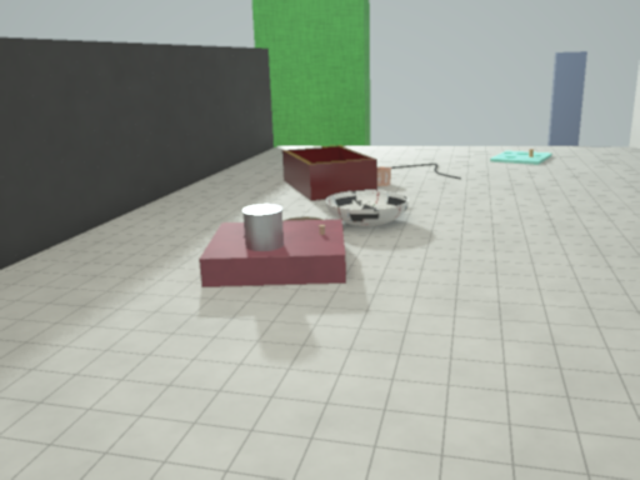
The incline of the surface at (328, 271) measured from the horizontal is 90°.
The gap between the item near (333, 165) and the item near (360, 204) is 13.2 centimetres.
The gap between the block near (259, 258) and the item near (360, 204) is 5.6 centimetres.
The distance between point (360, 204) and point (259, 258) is 39.0 centimetres.
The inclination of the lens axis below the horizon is 17°.
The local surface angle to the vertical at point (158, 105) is 0°.
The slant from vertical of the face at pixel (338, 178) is 0°.
